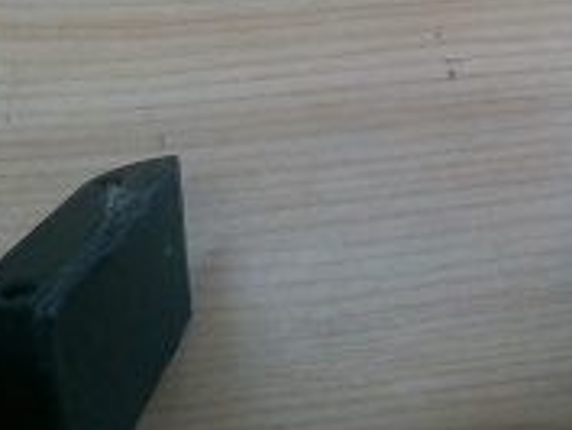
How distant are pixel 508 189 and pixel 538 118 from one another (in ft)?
0.048

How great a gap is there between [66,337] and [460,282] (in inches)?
2.28

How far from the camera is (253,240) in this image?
11.0 centimetres

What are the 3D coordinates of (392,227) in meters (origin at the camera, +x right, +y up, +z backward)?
(0.017, -0.002, -0.107)

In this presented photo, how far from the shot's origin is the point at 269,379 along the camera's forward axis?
10.0 cm

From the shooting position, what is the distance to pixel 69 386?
0.068 metres

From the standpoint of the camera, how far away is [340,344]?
0.332 ft

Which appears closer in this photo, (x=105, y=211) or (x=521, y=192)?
(x=105, y=211)

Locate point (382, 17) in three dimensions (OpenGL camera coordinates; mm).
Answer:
(18, 36, -124)

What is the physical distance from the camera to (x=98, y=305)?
7.2 centimetres

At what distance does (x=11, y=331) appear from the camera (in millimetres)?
65

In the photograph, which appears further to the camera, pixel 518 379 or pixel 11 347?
pixel 518 379

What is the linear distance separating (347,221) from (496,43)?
4.3 cm

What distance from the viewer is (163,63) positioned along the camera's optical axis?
0.126 metres

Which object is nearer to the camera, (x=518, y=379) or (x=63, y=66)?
(x=518, y=379)

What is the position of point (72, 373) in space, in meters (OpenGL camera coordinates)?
(-0.019, -0.014, -0.068)

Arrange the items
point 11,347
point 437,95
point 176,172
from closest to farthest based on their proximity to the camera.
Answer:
point 11,347 → point 176,172 → point 437,95

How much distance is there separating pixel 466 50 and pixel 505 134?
18 millimetres

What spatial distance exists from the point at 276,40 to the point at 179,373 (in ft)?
0.194

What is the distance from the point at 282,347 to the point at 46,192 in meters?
0.046

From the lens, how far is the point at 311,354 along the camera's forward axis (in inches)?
3.98

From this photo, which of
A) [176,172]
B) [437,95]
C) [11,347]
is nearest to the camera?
[11,347]

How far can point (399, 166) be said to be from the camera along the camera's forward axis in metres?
0.112
